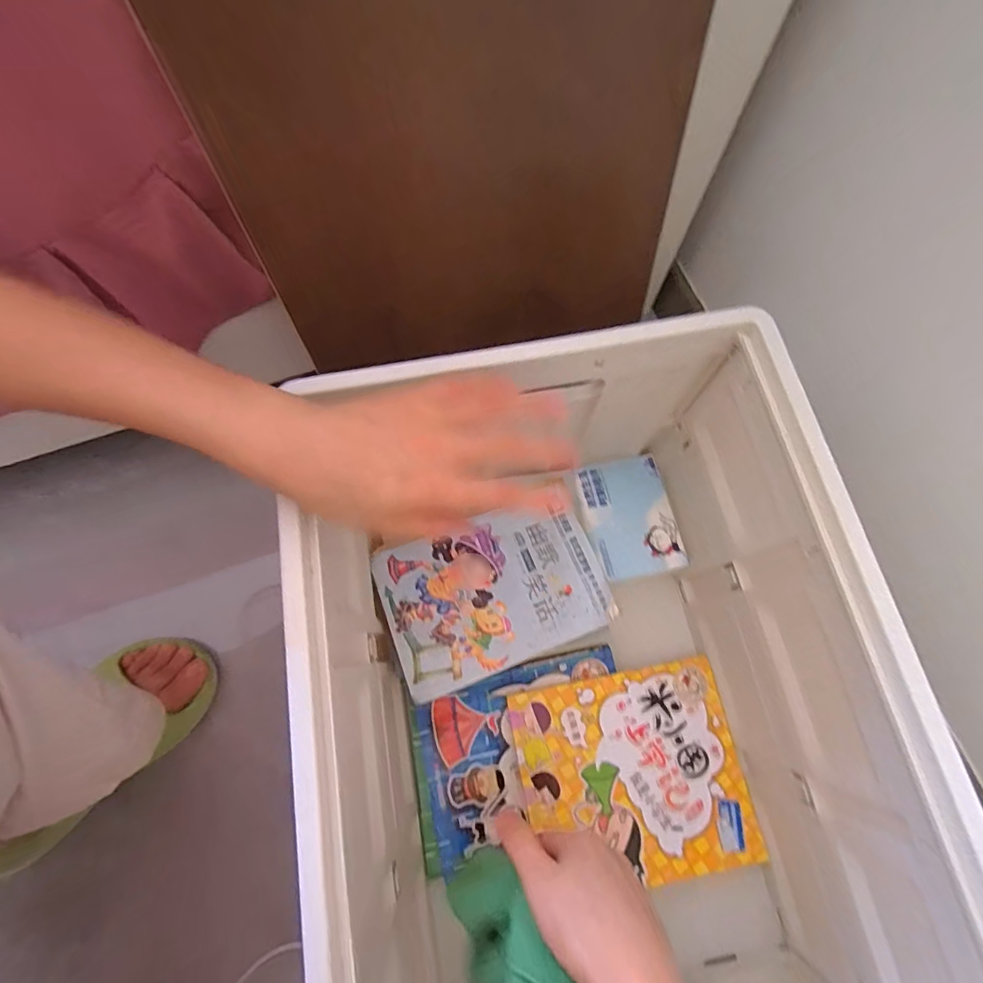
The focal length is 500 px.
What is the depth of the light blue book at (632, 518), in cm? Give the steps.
Edge pixels: (611, 461), (647, 576)
Physical size ≈ 12.8 cm
Size in pixels = sqrt((647 - 611)^2 + (576 - 461)^2) = 121 px
Depth = focal length * physical size / size in pixels = 500 * 12.8 / 121 = 52.9 cm
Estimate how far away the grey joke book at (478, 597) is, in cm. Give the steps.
Edge pixels: (389, 630), (600, 562)
Physical size ≈ 21.0 cm
Size in pixels = sqrt((600 - 389)^2 + (630 - 562)^2) = 222 px
Depth = focal length * physical size / size in pixels = 500 * 21.0 / 222 = 47.3 cm
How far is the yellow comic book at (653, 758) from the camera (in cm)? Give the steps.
Edge pixels: (522, 810), (740, 764)
Physical size ≈ 21.4 cm
Size in pixels = sqrt((740 - 522)^2 + (810 - 764)^2) = 223 px
Depth = focal length * physical size / size in pixels = 500 * 21.4 / 223 = 48.0 cm
